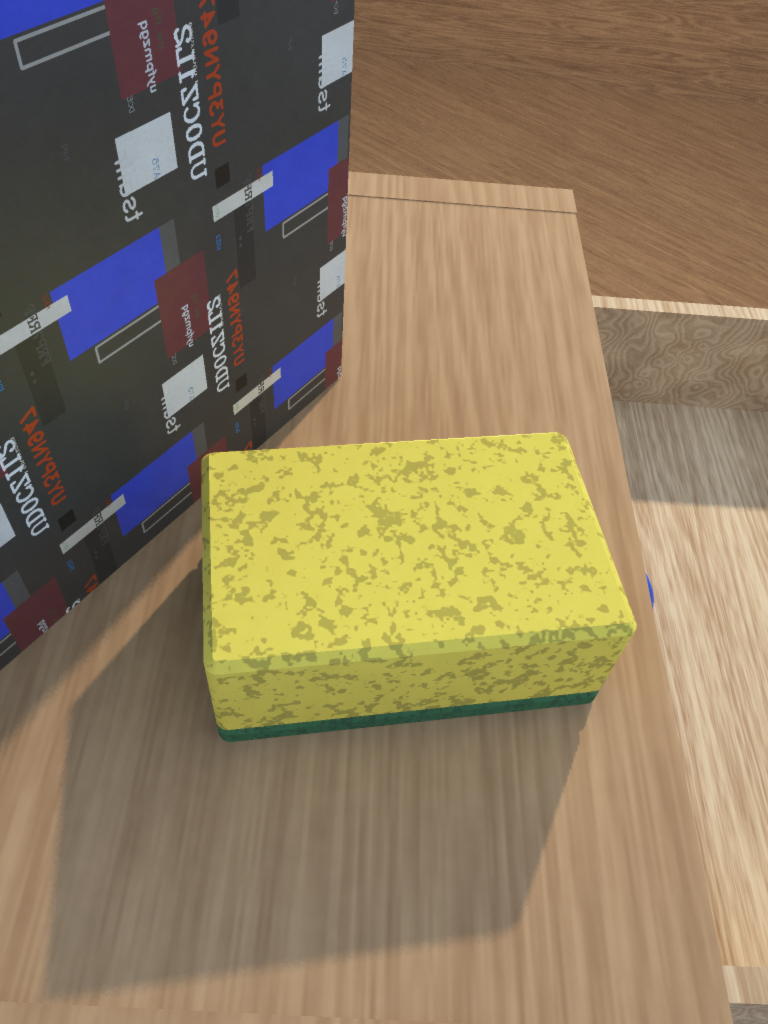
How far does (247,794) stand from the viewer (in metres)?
0.191

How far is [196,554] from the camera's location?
23.1 centimetres

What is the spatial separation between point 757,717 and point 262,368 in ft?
0.722

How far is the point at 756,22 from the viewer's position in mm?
3283

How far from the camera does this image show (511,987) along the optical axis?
0.171 meters

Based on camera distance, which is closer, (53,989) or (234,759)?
(53,989)

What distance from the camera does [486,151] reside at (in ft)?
10.315

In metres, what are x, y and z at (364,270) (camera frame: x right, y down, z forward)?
(-0.007, -0.092, 0.316)

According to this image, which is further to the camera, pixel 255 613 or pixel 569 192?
pixel 569 192

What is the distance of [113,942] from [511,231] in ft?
0.932

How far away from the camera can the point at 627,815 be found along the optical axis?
194 mm

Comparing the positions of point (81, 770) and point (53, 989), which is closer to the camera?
point (53, 989)

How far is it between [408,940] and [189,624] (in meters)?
0.093

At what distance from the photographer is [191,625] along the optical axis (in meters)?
0.217

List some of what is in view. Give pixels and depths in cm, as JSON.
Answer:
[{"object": "sponge", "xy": [403, 584], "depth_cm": 18.5}]

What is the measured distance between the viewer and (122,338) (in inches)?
7.14

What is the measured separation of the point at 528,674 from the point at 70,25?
154 millimetres

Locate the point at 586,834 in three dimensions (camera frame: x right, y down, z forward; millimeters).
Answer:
(46, 74, 191)
